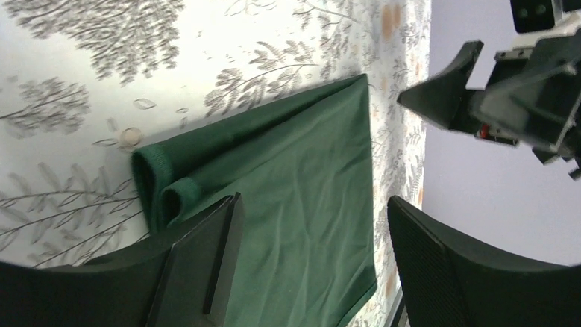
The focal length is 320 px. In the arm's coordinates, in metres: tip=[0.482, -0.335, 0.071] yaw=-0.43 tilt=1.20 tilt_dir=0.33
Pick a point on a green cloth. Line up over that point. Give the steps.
Green cloth: at (284, 154)
Where the gripper would land: (241, 186)
Offset right in the image ≈ 0.046 m
Offset up in the image ≈ 0.010 m
Image right, in the arm's axes = (cos(yaw), sin(yaw)) = (cos(-0.43), sin(-0.43)) = (0.909, -0.417)
Image up, in the arm's axes = (-sin(yaw), cos(yaw)) = (0.417, 0.909)
Move = offset right × image right + offset up × image up = 0.046 × (0.909, -0.417) + 0.010 × (0.417, 0.909) = (0.046, -0.010) m
Target = tip + move = (0.482, -0.335) + (0.046, -0.010) = (0.528, -0.345) m
Distance to move = √(0.046² + (-0.010)²) = 0.047 m
Lined up before the move (within 0.02 m)? 0.047 ≥ 0.02, so no
